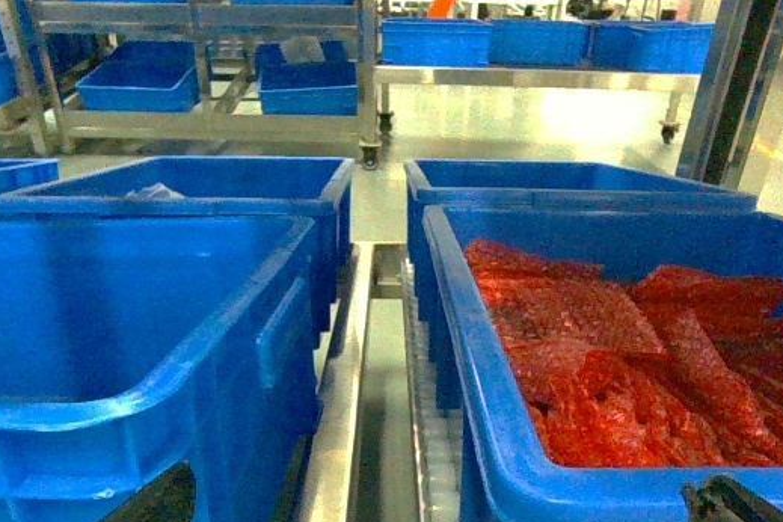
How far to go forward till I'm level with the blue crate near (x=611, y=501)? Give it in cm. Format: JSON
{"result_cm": 4.6}

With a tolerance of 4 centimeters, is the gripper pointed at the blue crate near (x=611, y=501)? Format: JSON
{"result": false}

